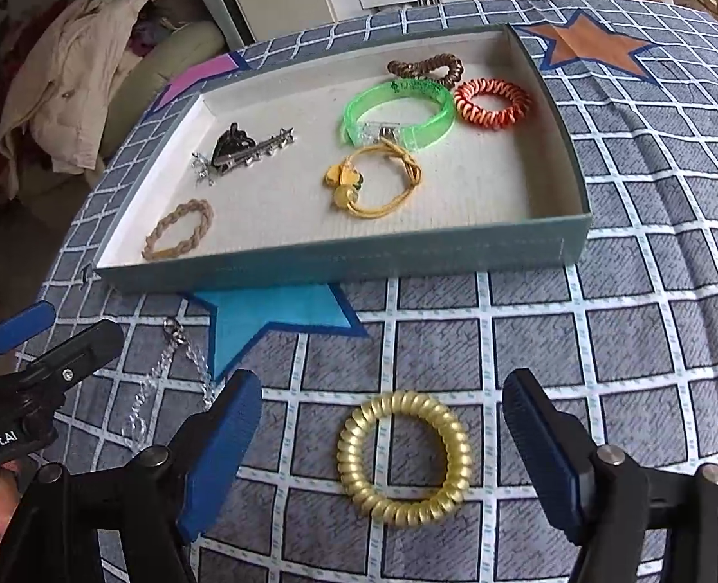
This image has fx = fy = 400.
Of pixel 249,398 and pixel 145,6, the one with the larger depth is pixel 145,6.
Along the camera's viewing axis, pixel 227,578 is 13.9 cm out.
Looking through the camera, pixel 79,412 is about 21.3 cm away.
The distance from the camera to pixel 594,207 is 18.2 cm.
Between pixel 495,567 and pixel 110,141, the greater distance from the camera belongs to pixel 110,141.
